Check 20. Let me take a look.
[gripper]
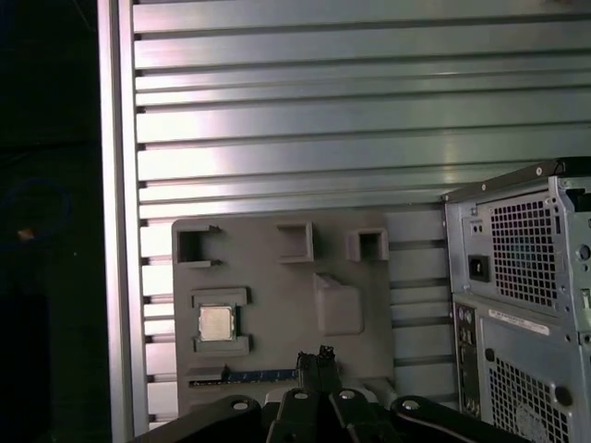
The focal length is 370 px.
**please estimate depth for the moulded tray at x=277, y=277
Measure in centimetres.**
~37.1 centimeters

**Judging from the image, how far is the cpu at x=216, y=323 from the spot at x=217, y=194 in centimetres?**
~13.1 centimeters

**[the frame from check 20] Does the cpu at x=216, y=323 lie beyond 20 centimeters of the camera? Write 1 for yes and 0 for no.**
1

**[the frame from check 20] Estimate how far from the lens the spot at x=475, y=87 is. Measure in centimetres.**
~39.3 centimeters

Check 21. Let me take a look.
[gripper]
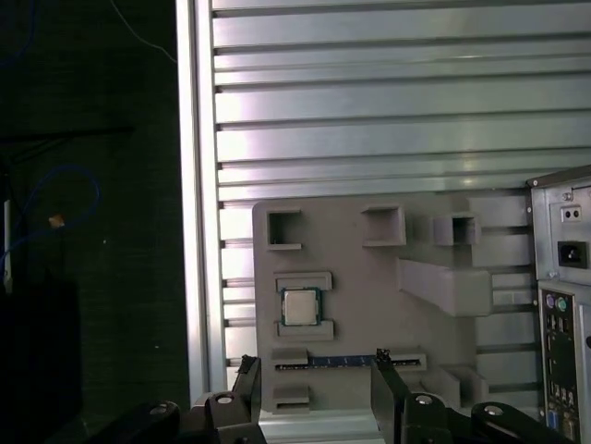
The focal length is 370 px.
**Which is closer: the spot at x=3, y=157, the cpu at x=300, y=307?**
The cpu at x=300, y=307

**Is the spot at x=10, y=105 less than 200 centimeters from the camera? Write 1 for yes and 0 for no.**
1

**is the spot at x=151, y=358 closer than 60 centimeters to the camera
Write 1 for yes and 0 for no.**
0

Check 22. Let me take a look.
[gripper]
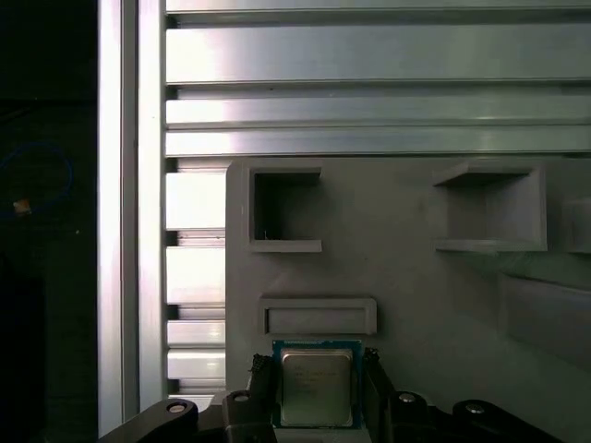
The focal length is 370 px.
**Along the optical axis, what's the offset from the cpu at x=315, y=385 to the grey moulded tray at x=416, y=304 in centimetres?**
~4.3 centimeters

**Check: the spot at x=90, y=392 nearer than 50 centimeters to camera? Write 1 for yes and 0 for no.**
0

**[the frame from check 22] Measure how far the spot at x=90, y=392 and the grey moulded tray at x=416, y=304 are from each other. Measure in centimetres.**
~115.2 centimeters

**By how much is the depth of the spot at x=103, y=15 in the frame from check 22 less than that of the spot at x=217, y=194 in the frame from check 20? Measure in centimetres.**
18.2 centimeters

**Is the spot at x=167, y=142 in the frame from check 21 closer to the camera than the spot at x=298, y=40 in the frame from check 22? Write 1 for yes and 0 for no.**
0

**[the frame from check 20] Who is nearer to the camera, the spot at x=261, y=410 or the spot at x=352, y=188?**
The spot at x=261, y=410

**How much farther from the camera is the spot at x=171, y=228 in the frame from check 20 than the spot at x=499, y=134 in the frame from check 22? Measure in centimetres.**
13.9 centimeters

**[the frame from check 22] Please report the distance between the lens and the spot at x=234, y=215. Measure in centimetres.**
~19.2 centimeters

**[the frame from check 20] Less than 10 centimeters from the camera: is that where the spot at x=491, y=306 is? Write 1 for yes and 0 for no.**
0

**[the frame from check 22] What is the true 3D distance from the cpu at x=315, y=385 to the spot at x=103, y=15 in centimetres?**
~22.1 centimeters

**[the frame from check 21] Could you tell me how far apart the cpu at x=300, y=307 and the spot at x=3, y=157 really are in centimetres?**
~121.3 centimeters

